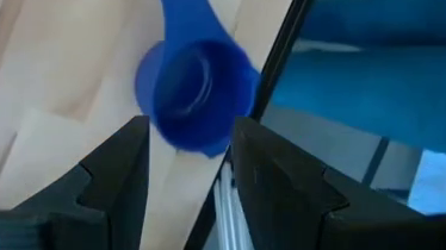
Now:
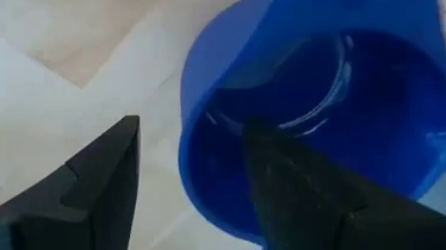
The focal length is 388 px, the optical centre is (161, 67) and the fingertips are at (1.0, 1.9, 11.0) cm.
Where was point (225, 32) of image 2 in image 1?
[149, 66]
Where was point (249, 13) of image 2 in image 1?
[157, 50]
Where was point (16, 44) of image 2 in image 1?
[42, 108]
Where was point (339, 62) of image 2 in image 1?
[204, 69]
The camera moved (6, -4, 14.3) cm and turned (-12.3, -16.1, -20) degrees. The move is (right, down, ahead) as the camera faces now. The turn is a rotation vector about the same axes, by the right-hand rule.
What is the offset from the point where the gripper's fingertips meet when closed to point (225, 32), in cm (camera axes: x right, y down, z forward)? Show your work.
Match in image 1: (149, 66)
Lens distortion: small
Without the rotation = (149, 66) rotated by (12.3, 16.1, 20) degrees = (276, -3)
Parallax in x = 276 - 225 = 51 px
Pixels from centre = 276 - 161 = 115 px
Depth = (focal length × move right - pixels from centre × move ahead) / parallax = (388 × 6 - 115 × 14.3) / 51 = (2328 - 1644.5) / 51 = 683.5 / 51 = 13.4 cm
Right of the camera = (x - centre x) × depth / focal length = (225 - 161) × 13.4 / 388 = 2.2 cm
Down from the camera = (y - centre y) × depth / focal length = (32 - 67) × 13.4 / 388 = -1.2 cm
Offset = (right, down, depth) - fingertips = (2.2, -1.2, 13.4) - (1.0, 1.9, 11.0) = (1.2, -3.1, 2.4) cm
Between the fingers? no
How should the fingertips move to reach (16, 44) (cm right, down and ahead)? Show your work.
Match in image 1: (42, 108)
Lens distortion: small
Without the rotation = (42, 108) rotated by (12.3, 16.1, 20) degrees = (160, 2)
Parallax in x = 160 - 16 = 144 px
Pixels from centre = 160 - 161 = -1 px
Depth = (focal length × move right - pixels from centre × move ahead) / parallax = (388 × 6 - (-1) × 14.3) / 144 = (2328 - (-14.3)) / 144 = 2342.3 / 144 = 16.3 cm
Right of the camera = (x - centre x) × depth / focal length = (16 - 161) × 16.3 / 388 = -6.1 cm
Down from the camera = (y - centre y) × depth / focal length = (44 - 67) × 16.3 / 388 = -1.0 cm
Offset = (right, down, depth) - fingertips = (-6.1, -1.0, 16.3) - (1.0, 1.9, 11.0) = (-7.1, -2.9, 5.3) cm
Between the fingers? no
